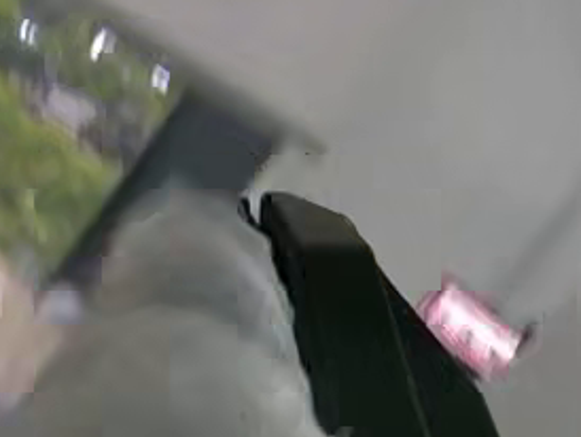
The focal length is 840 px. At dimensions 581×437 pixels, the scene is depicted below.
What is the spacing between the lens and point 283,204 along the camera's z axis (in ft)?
0.341

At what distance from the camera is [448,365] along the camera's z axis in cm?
7.8

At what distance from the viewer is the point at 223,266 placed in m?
0.082

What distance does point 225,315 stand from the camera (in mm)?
78

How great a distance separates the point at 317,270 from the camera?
0.084m
